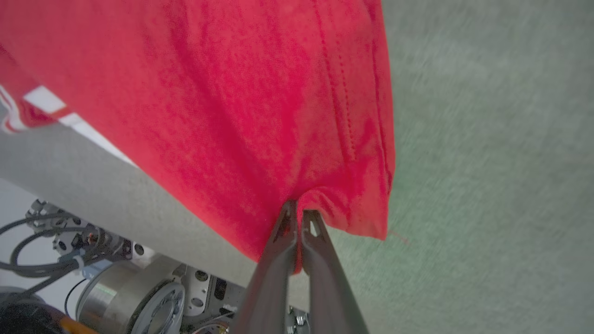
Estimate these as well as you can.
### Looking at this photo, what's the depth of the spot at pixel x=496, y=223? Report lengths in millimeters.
Estimated at 105 mm.

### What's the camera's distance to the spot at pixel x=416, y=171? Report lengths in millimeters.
Looks like 105 mm.

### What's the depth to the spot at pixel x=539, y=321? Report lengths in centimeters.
11.7 cm, roughly.

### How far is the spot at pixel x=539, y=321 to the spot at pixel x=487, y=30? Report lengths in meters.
Estimated: 0.157 m.

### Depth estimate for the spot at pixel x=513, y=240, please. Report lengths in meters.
It's roughly 0.106 m from the lens.

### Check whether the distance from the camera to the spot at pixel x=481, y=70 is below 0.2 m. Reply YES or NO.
YES

